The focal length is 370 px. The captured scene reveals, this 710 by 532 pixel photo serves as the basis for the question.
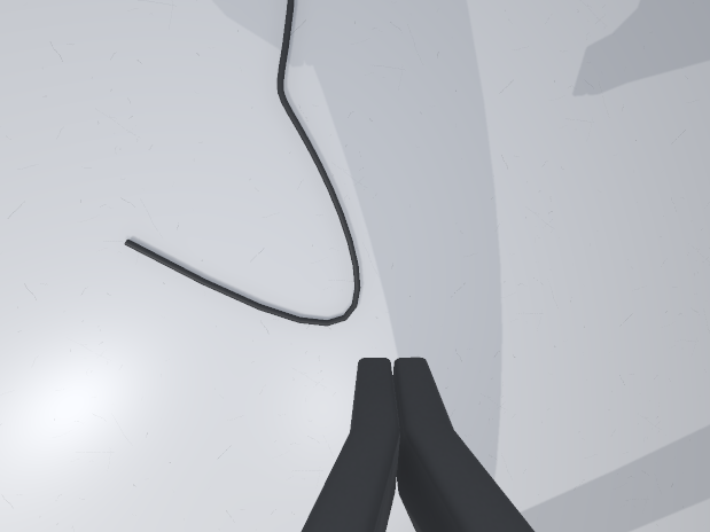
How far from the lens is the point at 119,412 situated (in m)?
0.28

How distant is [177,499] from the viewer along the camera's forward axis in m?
0.29

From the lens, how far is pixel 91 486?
11.17 inches

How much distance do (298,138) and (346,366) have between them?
0.589 ft

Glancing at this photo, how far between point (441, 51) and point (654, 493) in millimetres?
453

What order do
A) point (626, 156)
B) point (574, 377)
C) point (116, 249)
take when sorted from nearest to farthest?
1. point (116, 249)
2. point (626, 156)
3. point (574, 377)

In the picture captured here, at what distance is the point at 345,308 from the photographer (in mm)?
294

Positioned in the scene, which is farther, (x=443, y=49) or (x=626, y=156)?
(x=626, y=156)

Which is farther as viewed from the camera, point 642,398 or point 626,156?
point 642,398

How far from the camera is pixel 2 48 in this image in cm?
23.5

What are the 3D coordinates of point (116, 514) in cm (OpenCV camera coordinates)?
(-18.6, 19.3, 29.0)

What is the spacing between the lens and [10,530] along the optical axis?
0.917 ft

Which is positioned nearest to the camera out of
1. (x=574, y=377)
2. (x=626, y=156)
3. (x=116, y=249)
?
(x=116, y=249)

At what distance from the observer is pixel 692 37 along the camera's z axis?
0.30m

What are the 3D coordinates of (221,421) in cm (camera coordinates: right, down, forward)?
(-10.4, 12.1, 29.2)

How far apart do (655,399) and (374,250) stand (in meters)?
0.30

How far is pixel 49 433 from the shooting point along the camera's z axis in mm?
274

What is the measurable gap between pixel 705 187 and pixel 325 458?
0.40 m

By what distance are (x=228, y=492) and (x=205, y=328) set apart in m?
0.14

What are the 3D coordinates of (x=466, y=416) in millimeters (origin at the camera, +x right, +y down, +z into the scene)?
(96, 130, 324)

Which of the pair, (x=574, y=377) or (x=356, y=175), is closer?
(x=356, y=175)

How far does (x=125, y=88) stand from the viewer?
9.79 inches

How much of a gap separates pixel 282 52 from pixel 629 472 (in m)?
0.47
